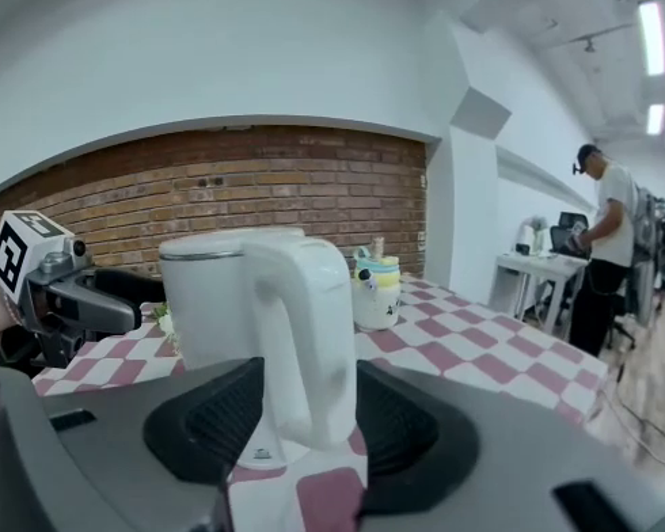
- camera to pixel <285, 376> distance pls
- approx. 5.7 inches
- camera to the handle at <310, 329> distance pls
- approx. 3.7 inches
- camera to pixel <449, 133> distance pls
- approx. 33.3 inches
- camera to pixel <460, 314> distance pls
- approx. 20.8 inches
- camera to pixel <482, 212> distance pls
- approx. 39.0 inches
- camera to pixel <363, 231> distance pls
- approx. 39.4 inches
